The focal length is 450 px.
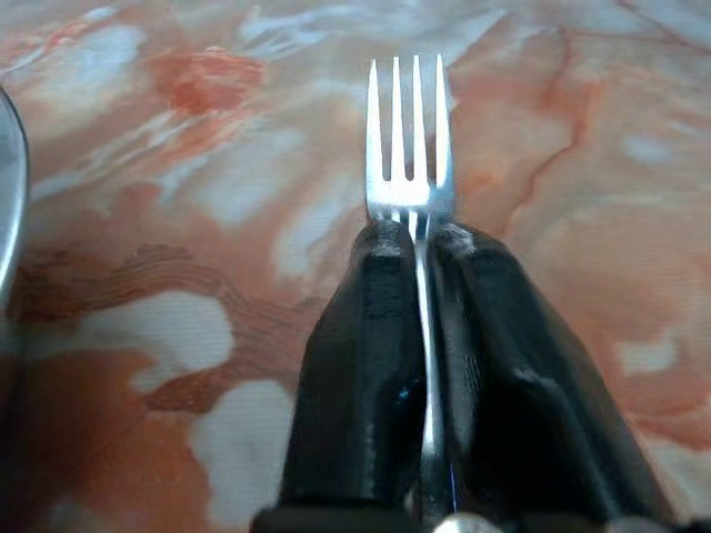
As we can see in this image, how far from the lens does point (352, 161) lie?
0.133 meters

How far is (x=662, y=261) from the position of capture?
0.353ft

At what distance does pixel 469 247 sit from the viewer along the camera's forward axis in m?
0.082

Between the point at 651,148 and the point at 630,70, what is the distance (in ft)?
0.139

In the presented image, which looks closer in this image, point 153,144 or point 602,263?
point 602,263

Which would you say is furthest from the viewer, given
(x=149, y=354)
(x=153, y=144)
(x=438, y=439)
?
(x=153, y=144)

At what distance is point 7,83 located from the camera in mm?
174

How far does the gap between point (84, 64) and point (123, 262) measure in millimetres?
115

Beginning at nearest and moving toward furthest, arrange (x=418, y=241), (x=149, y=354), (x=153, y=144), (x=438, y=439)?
1. (x=438, y=439)
2. (x=149, y=354)
3. (x=418, y=241)
4. (x=153, y=144)

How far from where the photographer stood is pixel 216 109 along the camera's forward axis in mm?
157

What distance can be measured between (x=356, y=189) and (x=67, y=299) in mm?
78

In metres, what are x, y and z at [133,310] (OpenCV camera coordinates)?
(-0.053, 0.011, 0.106)

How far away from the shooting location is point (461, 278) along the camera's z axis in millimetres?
73

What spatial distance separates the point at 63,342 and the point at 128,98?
105mm

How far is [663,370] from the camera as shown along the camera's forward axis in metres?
0.091

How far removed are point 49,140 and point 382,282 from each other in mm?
143

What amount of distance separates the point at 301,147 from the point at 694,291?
4.26 inches

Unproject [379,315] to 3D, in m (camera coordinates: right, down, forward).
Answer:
(0.003, 0.008, 0.065)

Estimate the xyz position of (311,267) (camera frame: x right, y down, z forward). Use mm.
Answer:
(-11, 1, 110)

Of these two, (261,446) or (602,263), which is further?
(602,263)

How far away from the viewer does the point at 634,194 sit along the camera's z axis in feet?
0.402

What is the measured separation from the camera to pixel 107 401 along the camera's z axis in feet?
0.296

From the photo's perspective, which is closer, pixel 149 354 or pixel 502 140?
pixel 149 354
